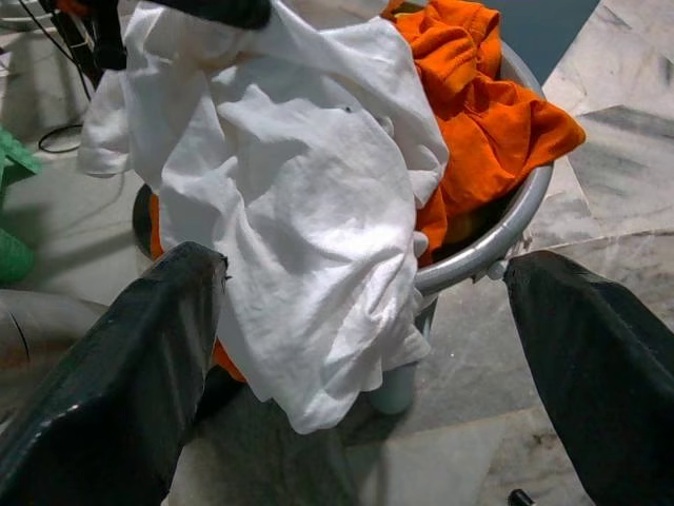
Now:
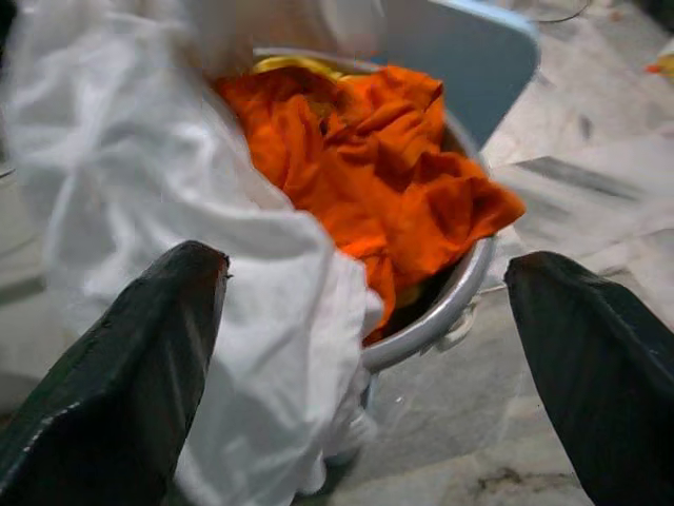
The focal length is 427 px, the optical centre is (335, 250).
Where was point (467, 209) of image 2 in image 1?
[523, 136]
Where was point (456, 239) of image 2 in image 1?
[511, 168]
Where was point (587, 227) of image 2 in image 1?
[663, 180]
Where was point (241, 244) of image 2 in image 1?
[294, 158]
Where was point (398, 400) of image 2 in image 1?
[452, 354]
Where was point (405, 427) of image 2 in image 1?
[459, 381]
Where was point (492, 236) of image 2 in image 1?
[551, 165]
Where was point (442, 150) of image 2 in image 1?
[497, 79]
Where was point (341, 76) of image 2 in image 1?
[395, 12]
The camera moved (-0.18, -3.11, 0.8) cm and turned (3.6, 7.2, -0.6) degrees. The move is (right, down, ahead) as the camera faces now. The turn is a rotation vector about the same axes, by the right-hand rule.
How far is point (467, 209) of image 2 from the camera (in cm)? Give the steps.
Match in image 1: (523, 136)
Lens distortion: small
Without the rotation = (523, 136) rotated by (-3.6, -7.2, 0.6) degrees = (461, 170)
Disparity in y = 170 - 209 = -39 px
Pixels from centre = 170 - 250 = -80 px
Depth = (focal length * move down - pixels from centre * move ahead) / disparity = (427 * (-3.11) - (-80) * 0.8) / (-39) = (-1327.97 - (-64)) / (-39) = -1263.97 / (-39) = 32.4 cm
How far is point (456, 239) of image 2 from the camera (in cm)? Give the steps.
Match in image 1: (511, 168)
Lens distortion: small
Without the rotation = (511, 168) rotated by (-3.6, -7.2, 0.6) degrees = (450, 200)
Disparity in y = 200 - 239 = -39 px
Pixels from centre = 200 - 250 = -50 px
Depth = (focal length * move down - pixels from centre * move ahead) / disparity = (427 * (-3.11) - (-50) * 0.8) / (-39) = (-1327.97 - (-40)) / (-39) = -1287.97 / (-39) = 33.0 cm
